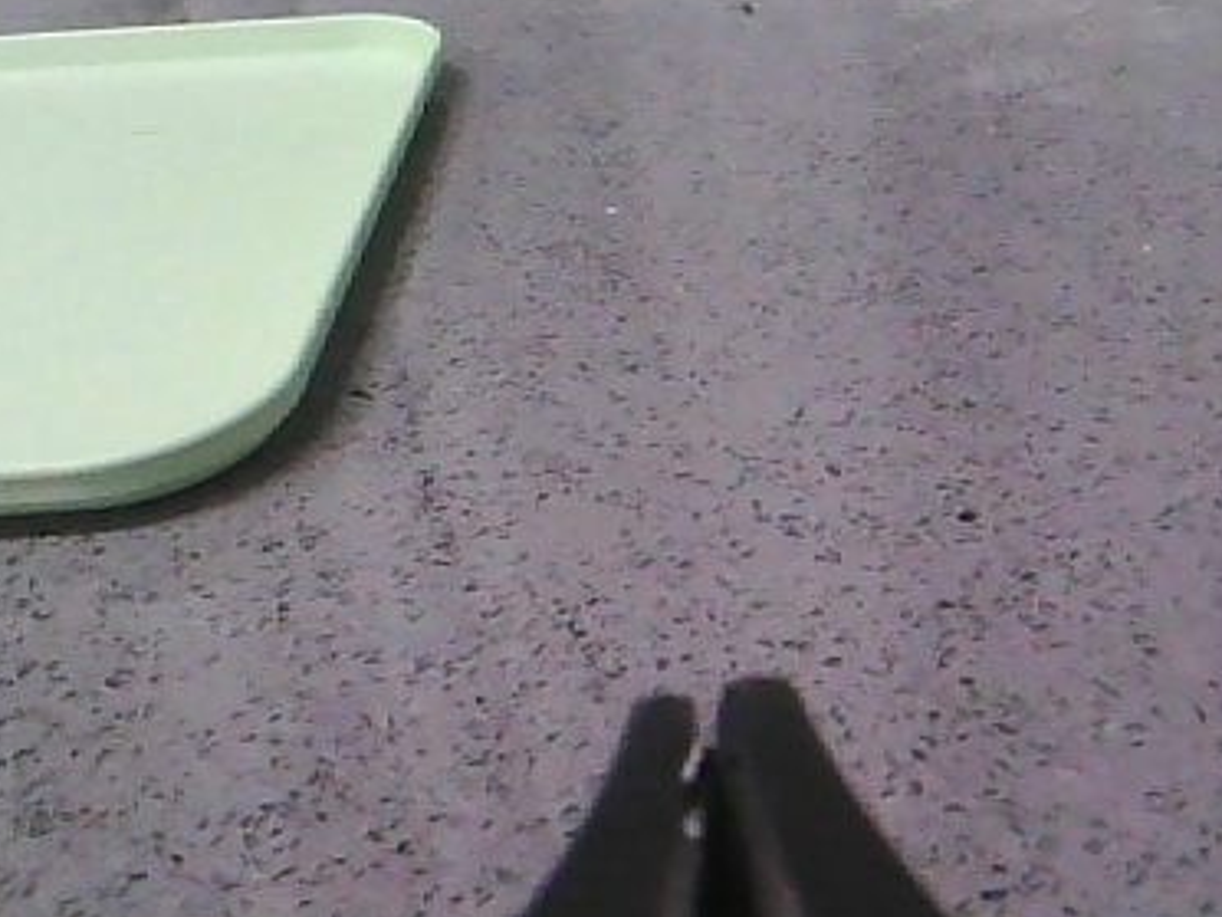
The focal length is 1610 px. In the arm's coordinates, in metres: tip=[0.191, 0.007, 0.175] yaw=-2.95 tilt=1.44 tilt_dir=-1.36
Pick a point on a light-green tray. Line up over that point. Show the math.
Light-green tray: pixel (4, 274)
Going straight down, the gripper lands: below the image
Error right in the image ~ -0.175 m
Error up in the image ~ 0.256 m
Image right, in the arm's axes = (cos(yaw), sin(yaw)) = (cos(-2.95), sin(-2.95)) = (-0.982, -0.190)
Image up, in the arm's axes = (-sin(yaw), cos(yaw)) = (0.190, -0.982)
Move = error right * image right + error up * image up = -0.175 * (-0.982, -0.190) + 0.256 * (0.190, -0.982) = (0.220, -0.218) m
Target = tip + move = (0.191, 0.007) + (0.220, -0.218) = (0.411, -0.211) m
Distance to move = sqrt(0.220**2 + (-0.218)**2) = 0.310 m
Lined up before moving (within 0.02 m)? 0.310 >= 0.02, so no
